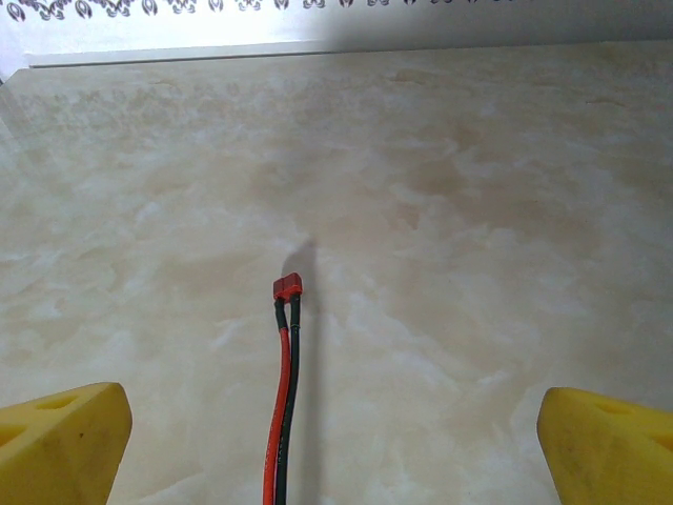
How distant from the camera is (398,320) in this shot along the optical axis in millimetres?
193

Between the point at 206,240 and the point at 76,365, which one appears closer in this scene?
the point at 76,365

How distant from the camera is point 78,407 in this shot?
3.07 inches

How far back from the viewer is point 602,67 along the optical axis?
36.5 cm

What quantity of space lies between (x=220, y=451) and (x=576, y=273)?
187mm

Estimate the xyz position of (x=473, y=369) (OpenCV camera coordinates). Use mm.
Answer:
(61, 48, 175)

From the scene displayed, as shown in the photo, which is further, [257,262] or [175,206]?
[175,206]

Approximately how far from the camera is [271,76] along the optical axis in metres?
0.366

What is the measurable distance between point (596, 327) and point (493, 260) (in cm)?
5.5

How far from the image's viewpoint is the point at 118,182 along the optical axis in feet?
0.880

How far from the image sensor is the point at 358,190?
0.842 feet

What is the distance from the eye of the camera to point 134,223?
0.792 ft

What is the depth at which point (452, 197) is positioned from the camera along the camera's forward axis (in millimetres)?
251

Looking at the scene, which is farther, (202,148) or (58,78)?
(58,78)

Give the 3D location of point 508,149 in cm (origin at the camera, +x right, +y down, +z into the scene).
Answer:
(12.3, -7.3, 28.2)

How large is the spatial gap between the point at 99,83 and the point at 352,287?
0.319m

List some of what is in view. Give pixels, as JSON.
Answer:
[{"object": "red-and-black wire", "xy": [284, 389]}]

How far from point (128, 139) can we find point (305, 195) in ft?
0.492
